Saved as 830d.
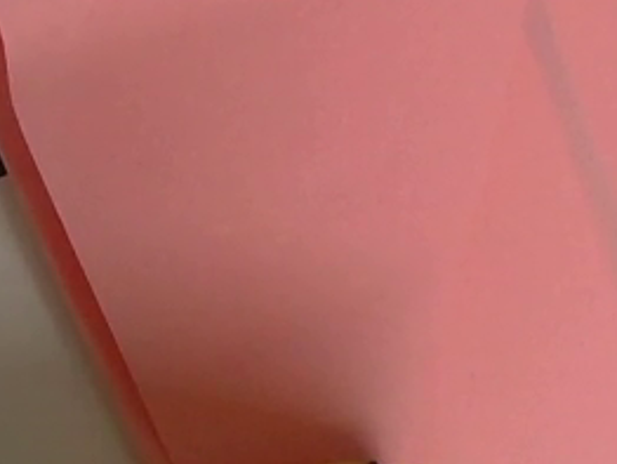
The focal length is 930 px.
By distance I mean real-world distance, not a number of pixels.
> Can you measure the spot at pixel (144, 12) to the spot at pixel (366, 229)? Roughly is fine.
Around 3 centimeters
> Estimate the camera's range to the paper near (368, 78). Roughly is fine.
Around 10 centimeters
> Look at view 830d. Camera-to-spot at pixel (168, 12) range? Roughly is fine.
Around 9 centimeters
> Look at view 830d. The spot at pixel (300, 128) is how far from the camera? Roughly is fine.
Around 9 centimeters
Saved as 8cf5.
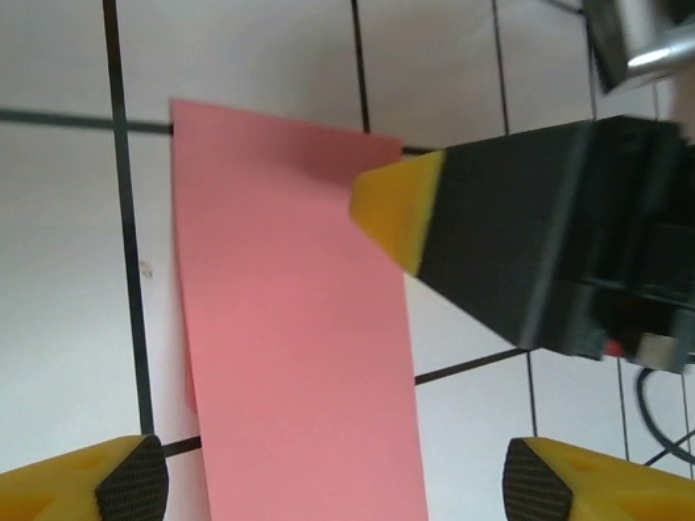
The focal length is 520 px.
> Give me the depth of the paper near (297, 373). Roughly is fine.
Around 19 centimeters
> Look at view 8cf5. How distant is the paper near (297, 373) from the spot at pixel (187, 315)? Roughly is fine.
Around 5 centimeters
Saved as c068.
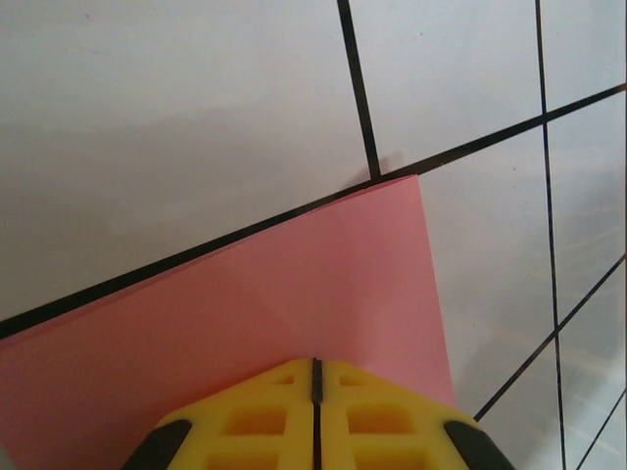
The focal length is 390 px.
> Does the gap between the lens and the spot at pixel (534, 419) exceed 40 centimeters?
No
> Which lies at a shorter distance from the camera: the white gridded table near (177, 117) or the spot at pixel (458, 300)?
The white gridded table near (177, 117)
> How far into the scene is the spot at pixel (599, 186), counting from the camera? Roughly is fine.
Around 20 centimeters
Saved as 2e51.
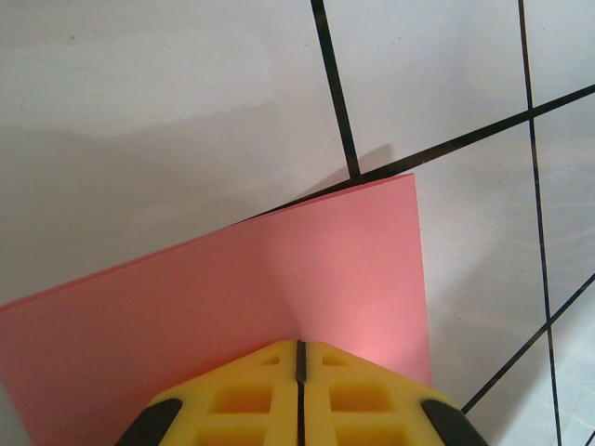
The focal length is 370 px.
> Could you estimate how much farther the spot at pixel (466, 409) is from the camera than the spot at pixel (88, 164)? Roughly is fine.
Around 8 centimeters
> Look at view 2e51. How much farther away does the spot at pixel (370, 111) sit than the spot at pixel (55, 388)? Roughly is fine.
Around 4 centimeters
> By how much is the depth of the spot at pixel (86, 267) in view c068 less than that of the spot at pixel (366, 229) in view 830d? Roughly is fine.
3 centimeters
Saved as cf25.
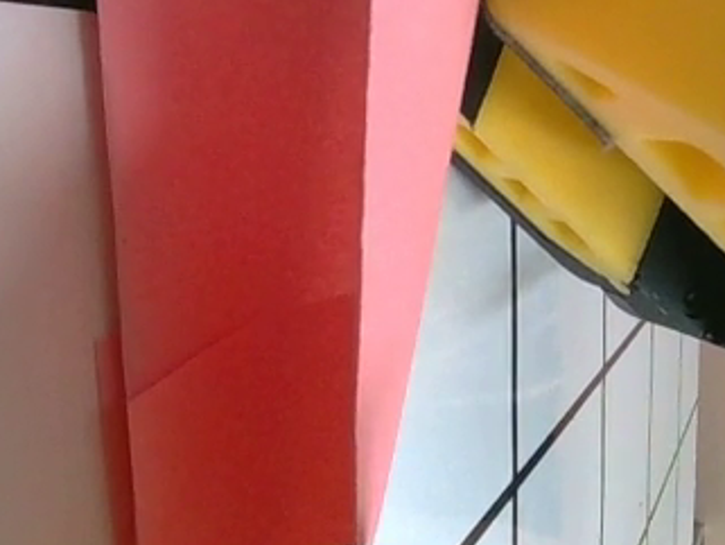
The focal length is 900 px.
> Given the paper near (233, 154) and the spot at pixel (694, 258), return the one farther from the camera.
The spot at pixel (694, 258)
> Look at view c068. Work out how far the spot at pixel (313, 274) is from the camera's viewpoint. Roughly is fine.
Around 9 centimeters
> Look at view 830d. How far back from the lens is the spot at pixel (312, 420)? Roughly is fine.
Around 9 centimeters
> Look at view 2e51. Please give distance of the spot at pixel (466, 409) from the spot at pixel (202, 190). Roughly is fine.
Around 13 centimeters
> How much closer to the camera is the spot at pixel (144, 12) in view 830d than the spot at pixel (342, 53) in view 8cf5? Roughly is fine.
13 centimeters
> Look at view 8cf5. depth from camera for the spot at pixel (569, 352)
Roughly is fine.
Around 14 centimeters
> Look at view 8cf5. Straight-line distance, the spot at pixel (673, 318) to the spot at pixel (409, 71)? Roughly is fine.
Around 15 centimeters
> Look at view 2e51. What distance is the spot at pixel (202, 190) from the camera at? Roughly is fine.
Around 8 centimeters
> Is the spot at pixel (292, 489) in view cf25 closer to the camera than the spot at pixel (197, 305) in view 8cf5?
Yes
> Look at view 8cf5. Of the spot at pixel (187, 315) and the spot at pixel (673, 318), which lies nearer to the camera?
The spot at pixel (673, 318)
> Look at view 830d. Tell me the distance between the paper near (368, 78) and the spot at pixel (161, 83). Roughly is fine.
Around 2 centimeters
